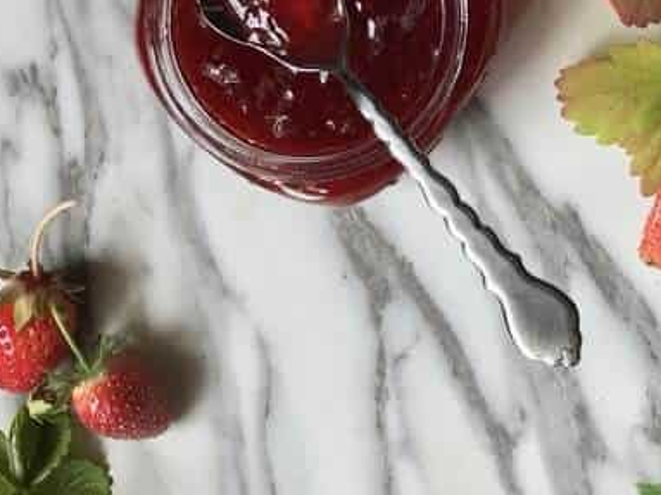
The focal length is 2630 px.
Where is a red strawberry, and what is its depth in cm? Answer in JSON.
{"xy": [28, 323], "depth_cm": 65.8}
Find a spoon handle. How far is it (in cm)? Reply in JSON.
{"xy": [484, 249], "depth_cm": 60.9}
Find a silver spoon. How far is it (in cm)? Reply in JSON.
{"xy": [328, 56], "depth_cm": 62.4}
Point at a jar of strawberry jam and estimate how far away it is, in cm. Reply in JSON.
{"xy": [387, 25], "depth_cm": 63.1}
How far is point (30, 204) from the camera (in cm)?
67.2
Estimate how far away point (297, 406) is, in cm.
66.5
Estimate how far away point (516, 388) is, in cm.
65.7
